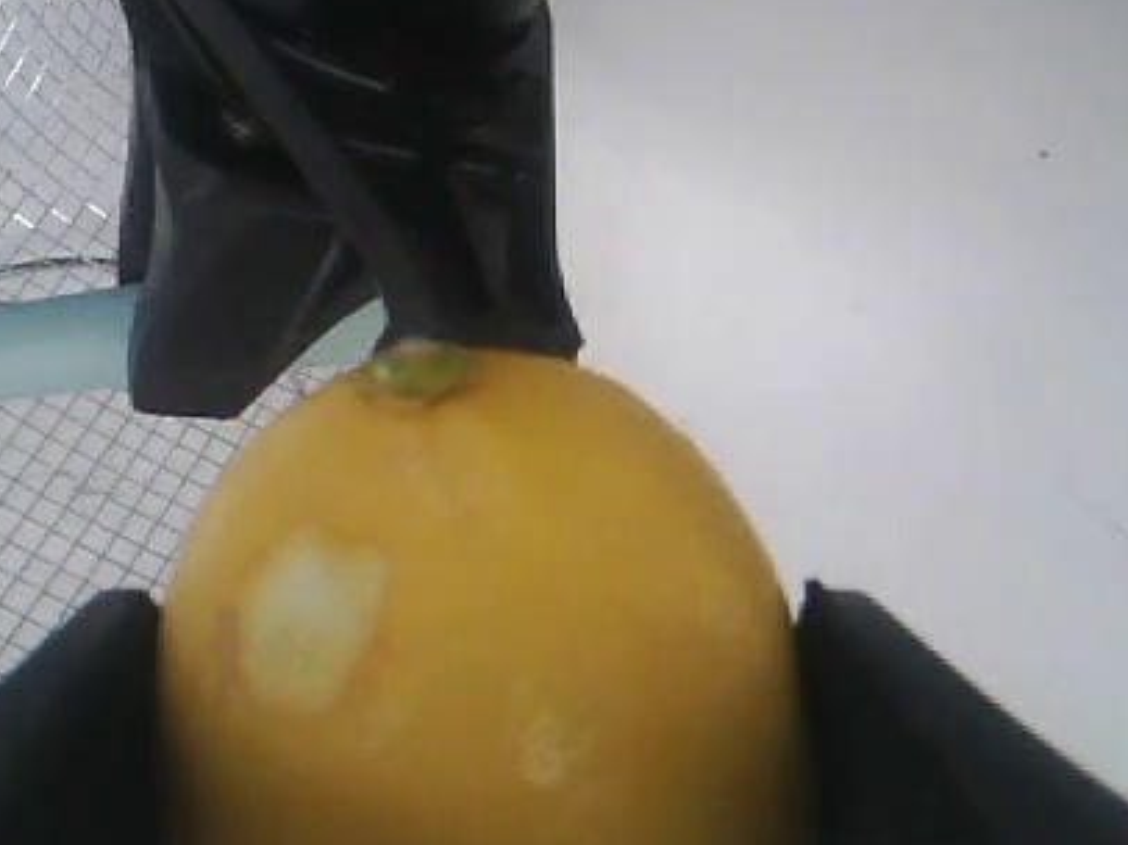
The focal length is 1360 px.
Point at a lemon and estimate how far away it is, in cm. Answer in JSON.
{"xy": [482, 687], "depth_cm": 9.1}
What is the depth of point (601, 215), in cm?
42.5
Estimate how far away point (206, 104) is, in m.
0.171
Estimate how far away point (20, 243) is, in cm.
33.5
